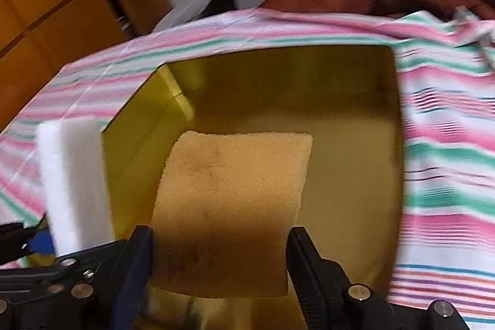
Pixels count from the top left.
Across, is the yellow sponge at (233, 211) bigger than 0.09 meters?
No
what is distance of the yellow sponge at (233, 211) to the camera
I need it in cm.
About 11.4 centimeters
